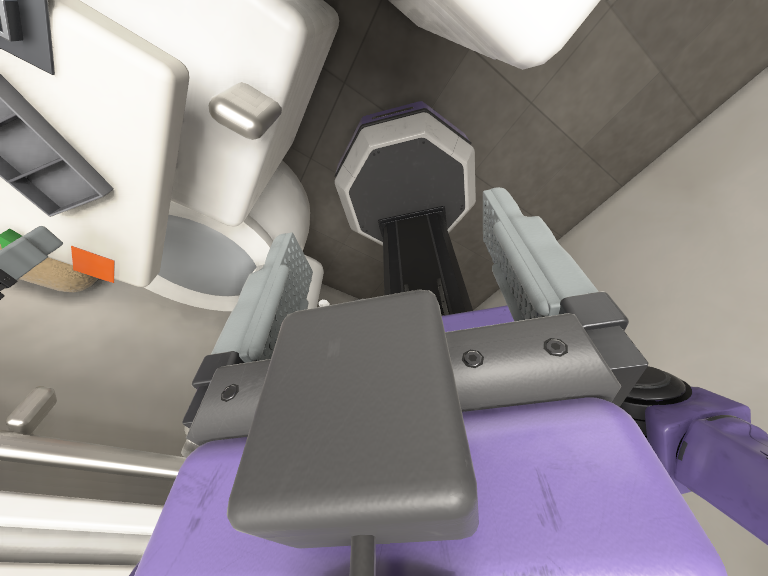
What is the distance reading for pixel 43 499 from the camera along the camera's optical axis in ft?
1.550

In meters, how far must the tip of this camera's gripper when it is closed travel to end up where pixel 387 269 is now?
0.762

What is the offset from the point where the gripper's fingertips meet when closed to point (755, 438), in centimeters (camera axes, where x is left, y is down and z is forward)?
(-34.0, 16.7, 12.0)

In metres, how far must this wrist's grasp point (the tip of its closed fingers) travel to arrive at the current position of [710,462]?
0.365

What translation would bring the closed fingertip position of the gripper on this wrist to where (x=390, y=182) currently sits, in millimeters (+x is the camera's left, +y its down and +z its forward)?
(-19, -331, 857)

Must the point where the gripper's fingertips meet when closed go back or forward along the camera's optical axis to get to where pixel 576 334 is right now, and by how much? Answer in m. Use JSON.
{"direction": "back", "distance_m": 0.090}

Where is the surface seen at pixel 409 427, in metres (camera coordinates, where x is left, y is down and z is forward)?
(-0.003, 0.018, 0.039)

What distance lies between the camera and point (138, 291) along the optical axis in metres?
1.099

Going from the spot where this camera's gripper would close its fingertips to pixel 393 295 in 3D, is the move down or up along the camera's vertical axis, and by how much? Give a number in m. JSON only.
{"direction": "down", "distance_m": 0.029}

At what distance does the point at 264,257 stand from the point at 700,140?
5.298ft

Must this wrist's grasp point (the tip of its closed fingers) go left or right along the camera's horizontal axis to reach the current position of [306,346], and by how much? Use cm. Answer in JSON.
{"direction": "left", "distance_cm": 1.6}

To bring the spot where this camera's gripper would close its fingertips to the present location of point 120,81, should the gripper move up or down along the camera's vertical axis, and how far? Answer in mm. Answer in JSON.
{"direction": "up", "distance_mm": 207}

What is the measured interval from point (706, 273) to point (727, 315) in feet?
0.490

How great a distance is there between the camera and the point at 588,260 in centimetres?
130.8

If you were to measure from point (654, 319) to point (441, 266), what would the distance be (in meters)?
0.792

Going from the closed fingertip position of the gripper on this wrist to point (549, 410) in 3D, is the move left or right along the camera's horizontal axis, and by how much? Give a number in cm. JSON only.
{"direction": "right", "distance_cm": 2.9}

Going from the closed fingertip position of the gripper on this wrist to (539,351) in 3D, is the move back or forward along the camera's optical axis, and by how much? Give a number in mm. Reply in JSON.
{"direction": "back", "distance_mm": 91}

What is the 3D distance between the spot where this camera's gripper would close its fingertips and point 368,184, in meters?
0.922

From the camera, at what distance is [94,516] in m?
0.489

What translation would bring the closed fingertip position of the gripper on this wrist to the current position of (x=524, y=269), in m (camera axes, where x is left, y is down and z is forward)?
(-0.043, 0.022, -0.058)
